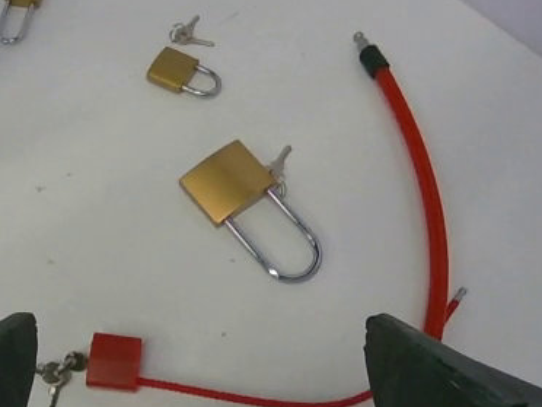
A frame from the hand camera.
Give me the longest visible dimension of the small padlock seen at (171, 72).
Based on the photo, the length of the small padlock seen at (171, 72) is estimated at 5.9 cm.
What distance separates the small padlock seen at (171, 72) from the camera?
The estimated depth of the small padlock seen at (171, 72) from the camera is 46.7 cm.
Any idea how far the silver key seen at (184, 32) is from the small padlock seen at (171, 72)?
The segment joining the silver key seen at (184, 32) and the small padlock seen at (171, 72) has a length of 5.7 cm.
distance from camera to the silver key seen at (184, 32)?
From where the picture was taken, the silver key seen at (184, 32) is about 49.9 cm away.
